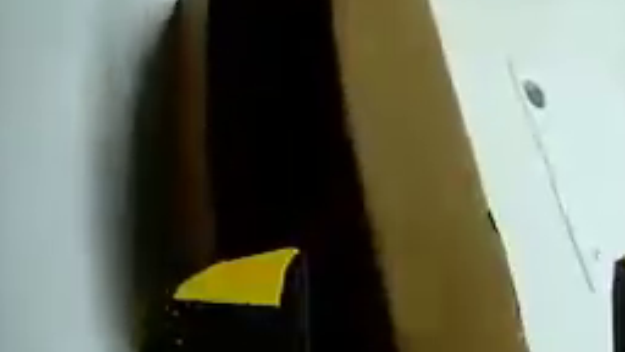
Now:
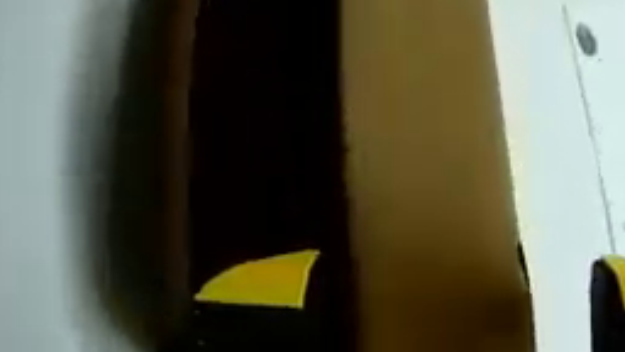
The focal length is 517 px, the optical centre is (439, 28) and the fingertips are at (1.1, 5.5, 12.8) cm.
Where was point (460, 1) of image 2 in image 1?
[429, 61]
